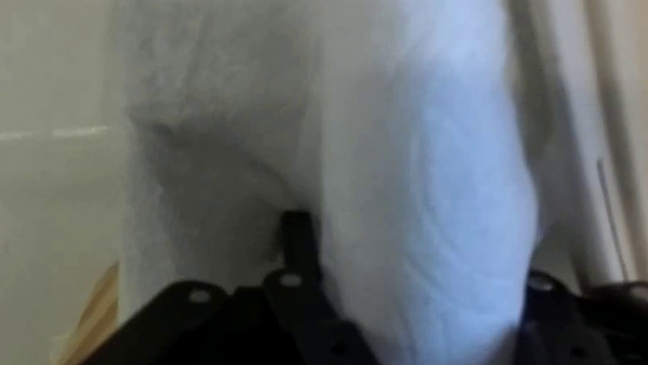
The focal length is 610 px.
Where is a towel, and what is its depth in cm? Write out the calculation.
Pixel: (311, 37)
Edge pixels: (129, 142), (521, 142)
Size in the image = 521 - 129 = 392 px
Real size ≈ 9.2 cm
Depth = focal length * real size / size in the image = 610 * 9.2 / 392 = 14.3 cm
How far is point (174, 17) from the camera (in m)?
0.138
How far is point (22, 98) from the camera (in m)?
0.156
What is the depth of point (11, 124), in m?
0.160
